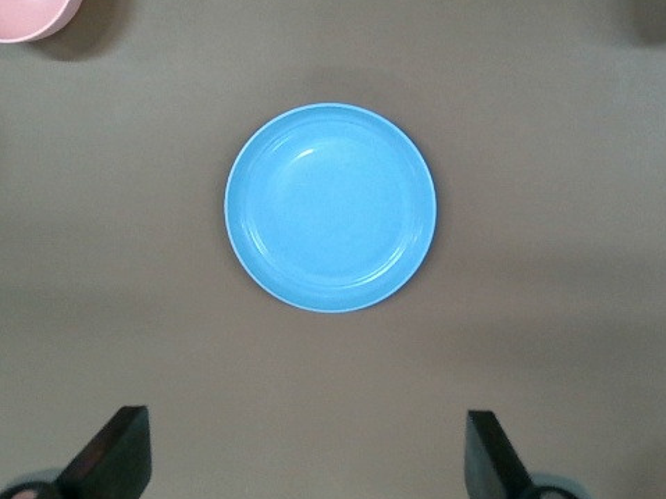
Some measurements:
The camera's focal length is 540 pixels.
Query: What's the range from the camera to pixel column 270, row 380?
[A] 22.4 inches
[B] 228.9 inches
[C] 105.5 inches
[D] 48.6 inches
Result: A
Query: What's the range from the camera to pixel column 519, row 423?
[A] 5.6 inches
[B] 2.8 inches
[C] 22.0 inches
[D] 11.1 inches
Result: C
Query: What's the range from the camera to pixel column 149, row 318?
[A] 32.0 inches
[B] 22.3 inches
Result: B
